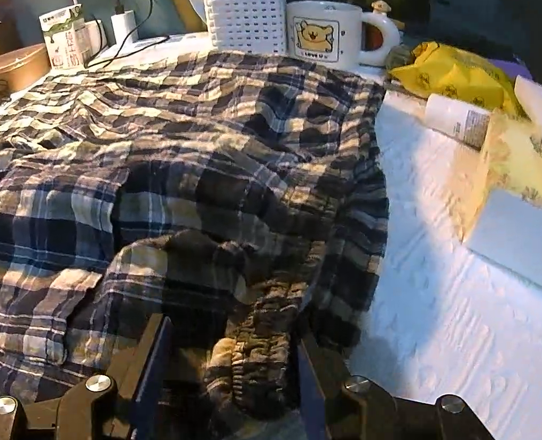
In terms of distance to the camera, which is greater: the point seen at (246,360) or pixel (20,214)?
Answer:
pixel (20,214)
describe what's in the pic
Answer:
A dark plaid cloth or garment lies rumpled in front of black gripper fingers on a white surface, with a bear-face mug, a yellow crinkled bag and other small items around it.
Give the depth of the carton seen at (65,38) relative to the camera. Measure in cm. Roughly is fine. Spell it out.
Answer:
thirty-nine centimetres
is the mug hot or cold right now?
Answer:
can't tell from a photo
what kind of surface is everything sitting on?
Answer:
It's all on a white, slightly textured tabletop or table cover.
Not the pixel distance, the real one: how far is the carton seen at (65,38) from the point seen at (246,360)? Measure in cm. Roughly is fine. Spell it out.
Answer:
fifty-five centimetres
